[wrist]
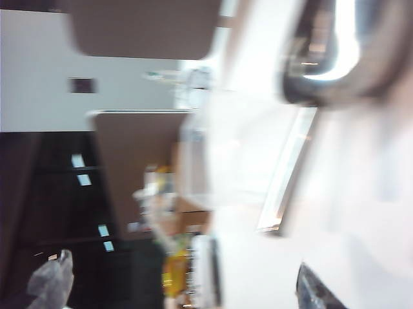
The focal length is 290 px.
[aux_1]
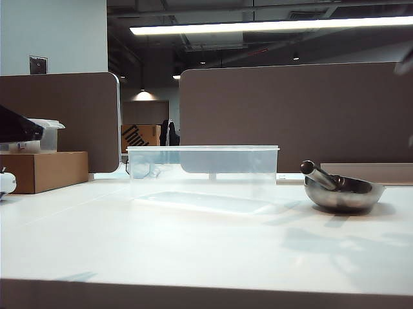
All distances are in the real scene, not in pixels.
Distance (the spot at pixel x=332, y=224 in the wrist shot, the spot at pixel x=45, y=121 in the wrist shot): 259.9 cm
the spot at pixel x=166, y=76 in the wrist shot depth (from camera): 149.6 cm
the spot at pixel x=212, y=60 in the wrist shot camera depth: 82.2 cm
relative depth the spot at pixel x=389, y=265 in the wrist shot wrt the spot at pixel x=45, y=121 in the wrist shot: -219.5 cm
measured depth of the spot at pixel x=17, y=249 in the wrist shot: 345.1 cm
